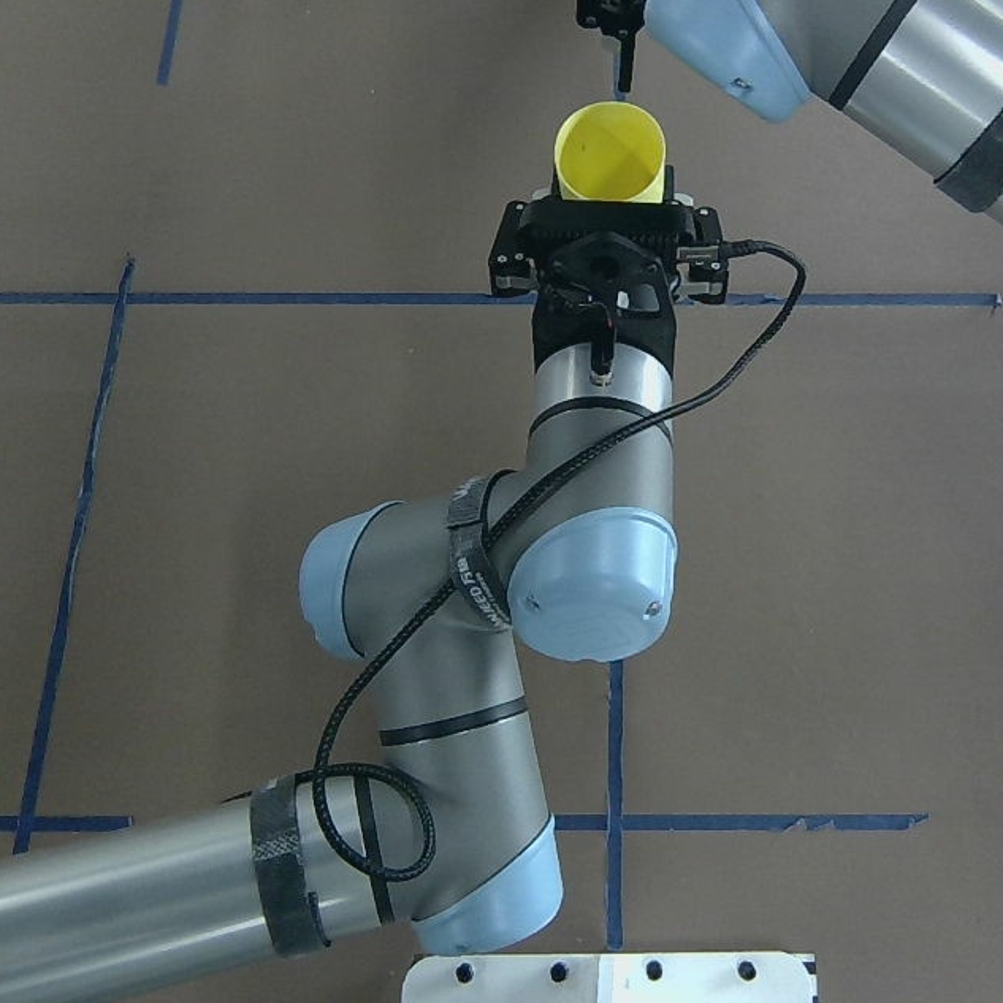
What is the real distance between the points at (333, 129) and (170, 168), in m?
0.140
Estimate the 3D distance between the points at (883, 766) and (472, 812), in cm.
34.8
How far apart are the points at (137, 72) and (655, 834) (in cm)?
77.7
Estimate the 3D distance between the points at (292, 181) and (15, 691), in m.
0.448
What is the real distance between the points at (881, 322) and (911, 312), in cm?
2.6
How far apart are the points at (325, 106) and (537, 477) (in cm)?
57.7
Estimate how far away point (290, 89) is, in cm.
97.0
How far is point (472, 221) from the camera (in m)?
0.926
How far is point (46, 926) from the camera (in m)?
0.482
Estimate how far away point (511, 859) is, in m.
0.530
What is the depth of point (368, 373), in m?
0.874
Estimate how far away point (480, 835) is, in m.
0.528
